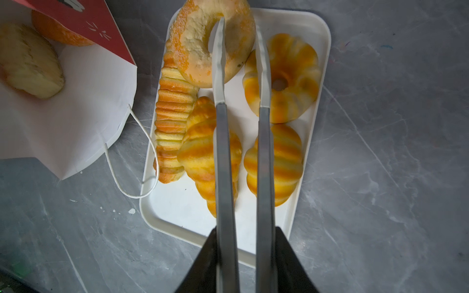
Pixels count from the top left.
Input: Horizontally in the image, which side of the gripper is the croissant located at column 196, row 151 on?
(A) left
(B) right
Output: (A) left
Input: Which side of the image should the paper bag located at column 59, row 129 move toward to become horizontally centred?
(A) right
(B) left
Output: (A) right
